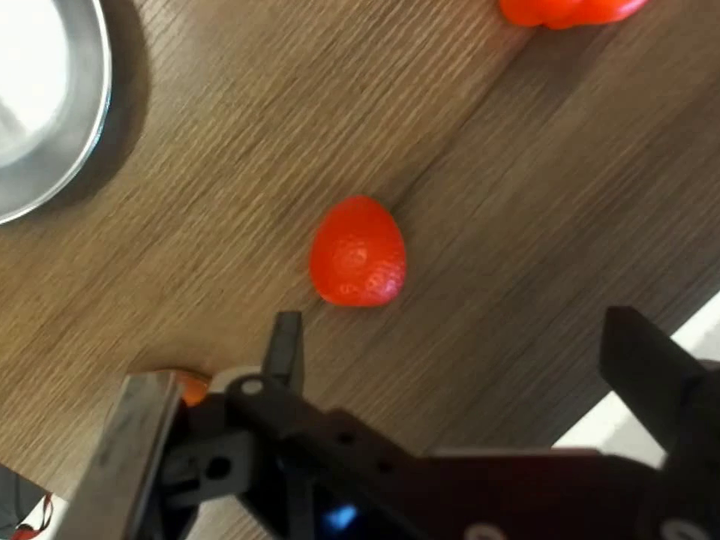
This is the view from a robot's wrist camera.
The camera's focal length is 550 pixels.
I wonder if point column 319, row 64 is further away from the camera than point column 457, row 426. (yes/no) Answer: no
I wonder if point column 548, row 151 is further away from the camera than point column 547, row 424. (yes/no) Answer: no
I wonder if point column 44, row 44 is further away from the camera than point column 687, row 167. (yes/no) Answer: no
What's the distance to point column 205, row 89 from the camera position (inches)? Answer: ~9.1 inches
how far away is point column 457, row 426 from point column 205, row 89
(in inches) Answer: ~8.1 inches
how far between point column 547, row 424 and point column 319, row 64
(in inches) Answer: ~8.5 inches
